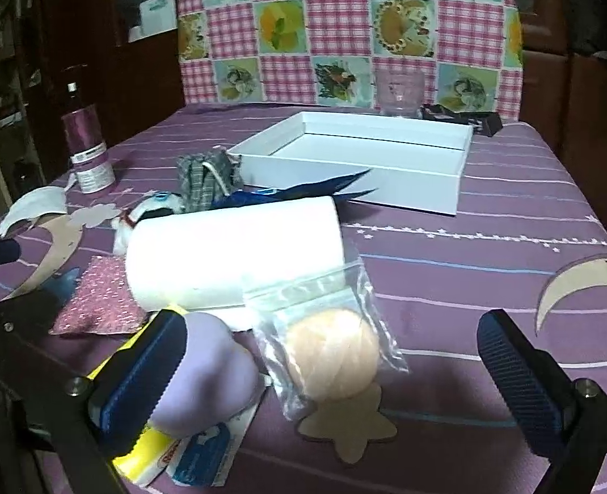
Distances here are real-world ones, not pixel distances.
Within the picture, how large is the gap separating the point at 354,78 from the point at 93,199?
524mm

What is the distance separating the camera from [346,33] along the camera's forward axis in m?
0.561

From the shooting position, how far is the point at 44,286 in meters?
0.277

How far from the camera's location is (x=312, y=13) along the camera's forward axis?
555 mm

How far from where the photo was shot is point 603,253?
8.82 inches

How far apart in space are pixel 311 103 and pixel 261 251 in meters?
0.588

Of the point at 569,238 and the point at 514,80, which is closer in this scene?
the point at 569,238

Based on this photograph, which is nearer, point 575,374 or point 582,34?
point 575,374

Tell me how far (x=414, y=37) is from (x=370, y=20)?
8.8cm

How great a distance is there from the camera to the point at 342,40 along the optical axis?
575mm

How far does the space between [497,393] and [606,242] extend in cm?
20.7

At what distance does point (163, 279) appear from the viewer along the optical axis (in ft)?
0.688

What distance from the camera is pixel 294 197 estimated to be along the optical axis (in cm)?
25.2

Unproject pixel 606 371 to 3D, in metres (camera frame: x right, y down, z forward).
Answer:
(0.181, 0.083, 0.142)

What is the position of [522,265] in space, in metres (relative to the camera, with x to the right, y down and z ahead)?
(0.171, 0.018, 0.235)

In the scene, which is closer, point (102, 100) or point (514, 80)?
point (514, 80)

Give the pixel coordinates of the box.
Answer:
(352, 163)

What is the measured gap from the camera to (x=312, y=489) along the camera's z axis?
133 mm
